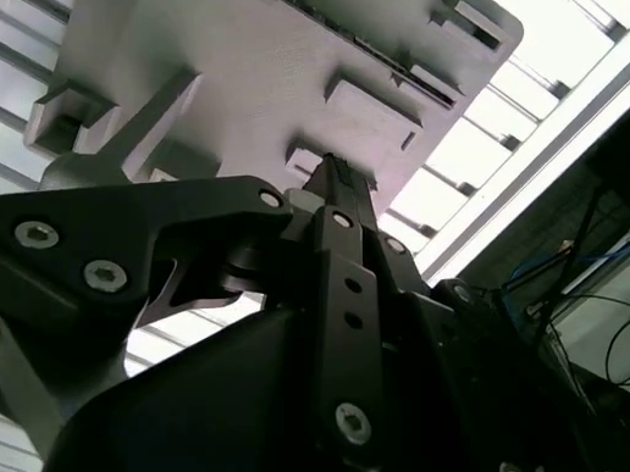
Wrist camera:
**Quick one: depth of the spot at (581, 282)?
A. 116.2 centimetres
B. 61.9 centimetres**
A. 116.2 centimetres

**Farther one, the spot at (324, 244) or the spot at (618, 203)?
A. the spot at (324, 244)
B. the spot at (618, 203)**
B. the spot at (618, 203)

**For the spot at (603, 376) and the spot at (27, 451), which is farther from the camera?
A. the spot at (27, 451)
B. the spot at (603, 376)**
B. the spot at (603, 376)

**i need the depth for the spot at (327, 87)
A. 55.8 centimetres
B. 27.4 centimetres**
B. 27.4 centimetres

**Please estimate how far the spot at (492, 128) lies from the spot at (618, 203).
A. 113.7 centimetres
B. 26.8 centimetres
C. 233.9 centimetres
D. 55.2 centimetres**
A. 113.7 centimetres

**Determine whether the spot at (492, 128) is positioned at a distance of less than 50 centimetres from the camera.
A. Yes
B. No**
A. Yes

